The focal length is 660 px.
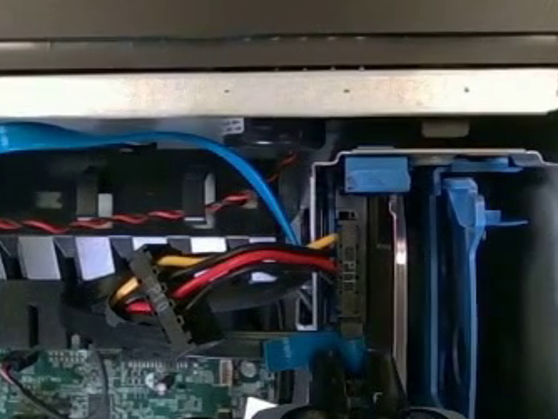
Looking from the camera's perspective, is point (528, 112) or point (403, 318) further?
point (403, 318)

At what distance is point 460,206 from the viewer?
0.187 m

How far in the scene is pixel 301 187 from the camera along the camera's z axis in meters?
0.224

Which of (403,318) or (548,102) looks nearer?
(548,102)

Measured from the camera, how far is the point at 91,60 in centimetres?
16.0

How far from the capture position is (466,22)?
5.92 inches

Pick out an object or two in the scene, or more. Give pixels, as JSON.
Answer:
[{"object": "blue data cable", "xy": [104, 141]}]

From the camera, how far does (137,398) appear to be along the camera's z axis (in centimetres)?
32.3

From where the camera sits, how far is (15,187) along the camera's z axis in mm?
236

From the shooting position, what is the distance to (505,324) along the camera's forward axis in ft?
0.707

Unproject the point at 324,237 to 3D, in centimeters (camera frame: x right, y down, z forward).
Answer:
(1.2, 0.7, 17.5)

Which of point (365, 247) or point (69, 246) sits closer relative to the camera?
point (365, 247)

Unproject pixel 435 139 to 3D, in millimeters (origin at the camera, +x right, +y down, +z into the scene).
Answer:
(41, -18, 171)

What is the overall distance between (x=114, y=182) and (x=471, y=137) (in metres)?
0.123

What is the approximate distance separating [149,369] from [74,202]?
120 millimetres

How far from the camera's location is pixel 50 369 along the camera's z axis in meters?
0.326

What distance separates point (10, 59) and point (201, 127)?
54 millimetres
